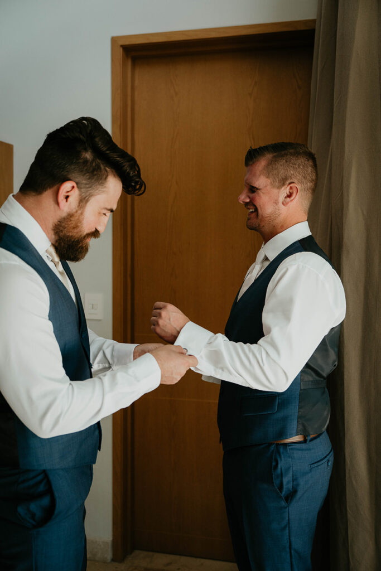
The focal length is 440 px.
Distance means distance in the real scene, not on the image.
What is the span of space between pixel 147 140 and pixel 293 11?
2.95 feet

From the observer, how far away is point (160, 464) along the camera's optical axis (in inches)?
94.5

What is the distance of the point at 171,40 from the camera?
212 centimetres

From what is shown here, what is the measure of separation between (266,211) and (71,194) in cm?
66

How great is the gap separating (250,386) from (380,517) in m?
0.63

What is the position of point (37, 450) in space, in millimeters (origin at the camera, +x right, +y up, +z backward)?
(-390, -420, -1126)

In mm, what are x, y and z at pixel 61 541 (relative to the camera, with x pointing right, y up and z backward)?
(-343, -680, -1179)

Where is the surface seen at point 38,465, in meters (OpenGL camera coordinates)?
(-0.39, -0.46, -1.13)

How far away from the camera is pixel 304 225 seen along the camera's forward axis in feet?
4.85

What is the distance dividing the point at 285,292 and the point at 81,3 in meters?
1.89

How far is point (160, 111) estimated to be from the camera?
2.29m

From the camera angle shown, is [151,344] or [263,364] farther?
[151,344]

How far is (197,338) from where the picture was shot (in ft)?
4.41

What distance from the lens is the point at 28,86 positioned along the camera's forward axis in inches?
90.4

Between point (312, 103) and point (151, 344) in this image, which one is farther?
point (312, 103)

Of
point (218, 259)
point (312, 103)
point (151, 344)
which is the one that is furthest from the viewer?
point (218, 259)

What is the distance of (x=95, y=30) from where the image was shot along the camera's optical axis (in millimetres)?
2201

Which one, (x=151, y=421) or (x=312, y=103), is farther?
(x=151, y=421)

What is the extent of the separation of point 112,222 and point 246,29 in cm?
110

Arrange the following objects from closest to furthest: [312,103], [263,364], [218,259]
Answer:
[263,364] < [312,103] < [218,259]

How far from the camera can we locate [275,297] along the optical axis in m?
1.29

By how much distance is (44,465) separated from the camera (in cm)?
113

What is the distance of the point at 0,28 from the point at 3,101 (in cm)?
37
